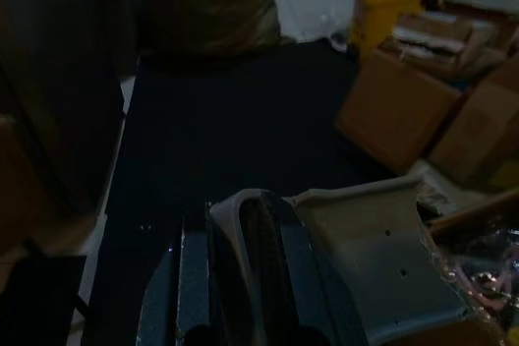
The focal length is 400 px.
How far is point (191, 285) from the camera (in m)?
0.072
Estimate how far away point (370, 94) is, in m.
1.014
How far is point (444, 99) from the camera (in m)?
0.866
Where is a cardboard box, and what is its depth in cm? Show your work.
Pixel: (393, 112)
Edge pixels: (351, 89), (434, 135)
Span in pixels = √((434 - 351)² + (135 - 89)²) = 95 px
Actual span ≈ 24.0 cm
Depth = focal length · actual span / span in pixels = 400 · 24.0 / 95 = 101.1 cm
